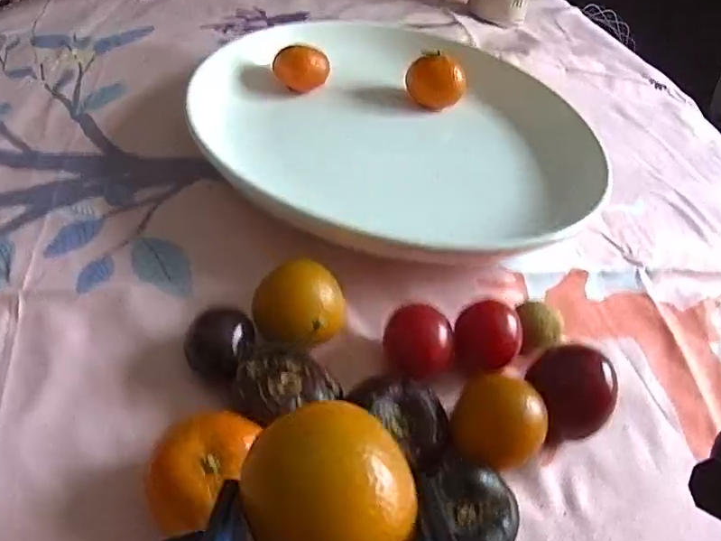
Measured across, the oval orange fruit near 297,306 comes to 4 cm.
